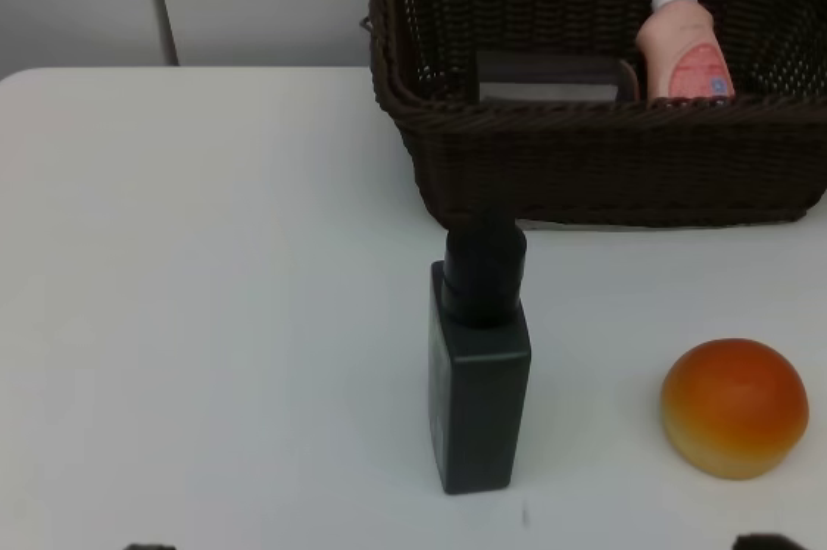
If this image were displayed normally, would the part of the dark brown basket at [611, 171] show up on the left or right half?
Right
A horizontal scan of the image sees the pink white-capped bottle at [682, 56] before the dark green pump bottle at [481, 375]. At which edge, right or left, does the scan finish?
Left
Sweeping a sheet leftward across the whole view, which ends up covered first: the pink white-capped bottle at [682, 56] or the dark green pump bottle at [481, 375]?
The pink white-capped bottle
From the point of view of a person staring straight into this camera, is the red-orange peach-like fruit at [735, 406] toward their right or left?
Left
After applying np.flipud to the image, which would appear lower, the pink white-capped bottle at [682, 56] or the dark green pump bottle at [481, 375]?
The pink white-capped bottle
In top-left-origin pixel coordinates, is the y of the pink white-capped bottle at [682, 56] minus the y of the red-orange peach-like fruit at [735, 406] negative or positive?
Negative
